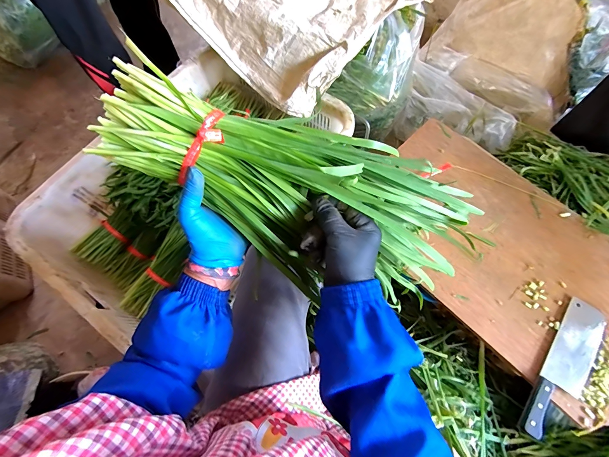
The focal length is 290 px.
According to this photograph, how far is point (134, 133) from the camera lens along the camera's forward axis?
0.289 metres

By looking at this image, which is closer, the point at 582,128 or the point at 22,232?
the point at 22,232

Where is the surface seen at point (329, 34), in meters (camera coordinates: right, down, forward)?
(0.053, -0.402, 0.600)

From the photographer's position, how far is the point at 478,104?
89.3cm

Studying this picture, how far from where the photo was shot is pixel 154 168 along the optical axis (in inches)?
12.60

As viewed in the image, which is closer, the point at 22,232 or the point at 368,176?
the point at 368,176

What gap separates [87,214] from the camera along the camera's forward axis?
2.361 feet

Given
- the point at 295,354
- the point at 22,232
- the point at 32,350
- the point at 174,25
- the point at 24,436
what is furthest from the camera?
the point at 174,25

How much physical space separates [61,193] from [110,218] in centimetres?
11.8

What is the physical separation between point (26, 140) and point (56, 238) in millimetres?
774

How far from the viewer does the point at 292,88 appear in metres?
0.671

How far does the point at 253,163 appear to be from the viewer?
315mm

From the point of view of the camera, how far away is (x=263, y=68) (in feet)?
2.215

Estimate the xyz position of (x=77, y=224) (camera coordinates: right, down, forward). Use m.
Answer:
(-0.556, -0.011, 0.708)

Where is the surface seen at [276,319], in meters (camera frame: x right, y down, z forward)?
(-0.043, 0.140, 0.444)

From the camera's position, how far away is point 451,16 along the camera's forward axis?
100.0cm

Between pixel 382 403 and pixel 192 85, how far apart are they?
831mm

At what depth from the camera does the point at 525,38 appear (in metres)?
0.830

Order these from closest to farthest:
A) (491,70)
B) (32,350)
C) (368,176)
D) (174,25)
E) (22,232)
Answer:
(368,176) < (22,232) < (32,350) < (491,70) < (174,25)

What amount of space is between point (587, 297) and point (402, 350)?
1.791ft

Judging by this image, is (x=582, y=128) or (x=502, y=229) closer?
(x=502, y=229)

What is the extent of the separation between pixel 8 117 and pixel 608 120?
6.705 feet

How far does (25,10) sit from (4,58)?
24.1 cm
